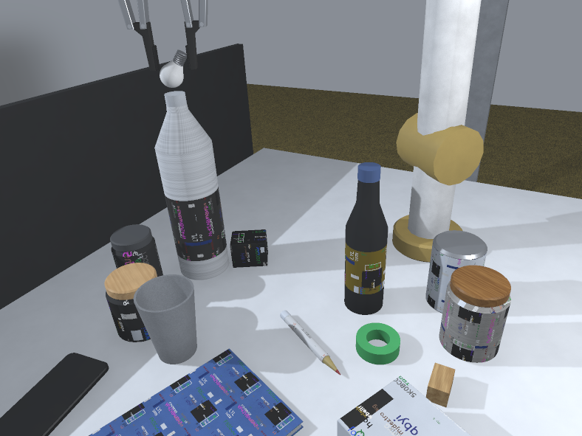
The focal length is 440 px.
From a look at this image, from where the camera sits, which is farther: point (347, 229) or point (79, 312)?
point (79, 312)

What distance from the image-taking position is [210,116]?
1147 mm

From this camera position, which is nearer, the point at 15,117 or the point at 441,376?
the point at 441,376

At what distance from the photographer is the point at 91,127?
0.85 m

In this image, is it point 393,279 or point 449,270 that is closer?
point 449,270

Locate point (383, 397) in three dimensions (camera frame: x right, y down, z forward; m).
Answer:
(0.099, 0.192, 0.469)

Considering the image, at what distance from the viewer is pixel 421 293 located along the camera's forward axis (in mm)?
703

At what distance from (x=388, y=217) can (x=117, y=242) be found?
21.03 inches

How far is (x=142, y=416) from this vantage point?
51.8 cm

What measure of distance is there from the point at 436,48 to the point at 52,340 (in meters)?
0.70

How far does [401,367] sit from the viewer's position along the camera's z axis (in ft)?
1.89

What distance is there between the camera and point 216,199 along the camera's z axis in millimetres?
717

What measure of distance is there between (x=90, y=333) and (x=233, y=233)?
0.28m

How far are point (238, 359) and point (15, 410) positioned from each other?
10.81 inches

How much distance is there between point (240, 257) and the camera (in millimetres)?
777

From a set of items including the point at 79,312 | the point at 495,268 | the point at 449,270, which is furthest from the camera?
the point at 495,268

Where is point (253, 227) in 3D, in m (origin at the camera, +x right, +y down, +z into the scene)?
(-0.077, 0.020, 0.908)

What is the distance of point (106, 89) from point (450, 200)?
68.2 cm

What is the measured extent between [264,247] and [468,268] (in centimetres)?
34.0

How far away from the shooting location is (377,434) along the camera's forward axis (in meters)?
0.43

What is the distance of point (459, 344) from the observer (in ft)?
1.86

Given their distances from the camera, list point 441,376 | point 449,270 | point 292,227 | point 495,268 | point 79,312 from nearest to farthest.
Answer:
point 441,376
point 449,270
point 79,312
point 495,268
point 292,227

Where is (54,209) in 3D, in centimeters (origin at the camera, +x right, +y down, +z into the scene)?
(-44.1, -1.6, 81.6)
